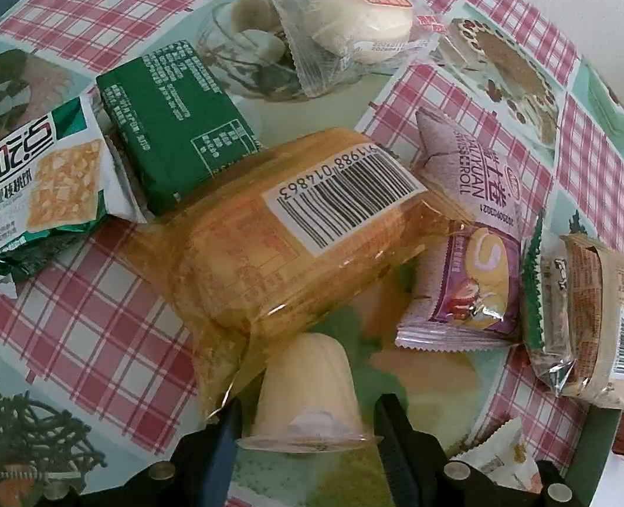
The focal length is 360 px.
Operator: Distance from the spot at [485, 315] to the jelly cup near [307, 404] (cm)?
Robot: approx. 7.8 cm
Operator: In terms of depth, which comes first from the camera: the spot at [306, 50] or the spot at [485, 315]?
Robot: the spot at [485, 315]
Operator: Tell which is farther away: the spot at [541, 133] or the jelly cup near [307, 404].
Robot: the spot at [541, 133]
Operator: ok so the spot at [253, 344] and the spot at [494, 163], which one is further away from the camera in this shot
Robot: the spot at [494, 163]
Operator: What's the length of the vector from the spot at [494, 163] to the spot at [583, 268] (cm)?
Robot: approx. 9.1 cm
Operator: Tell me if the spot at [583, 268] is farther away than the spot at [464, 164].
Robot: yes
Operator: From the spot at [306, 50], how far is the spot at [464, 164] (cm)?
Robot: approx. 8.6 cm
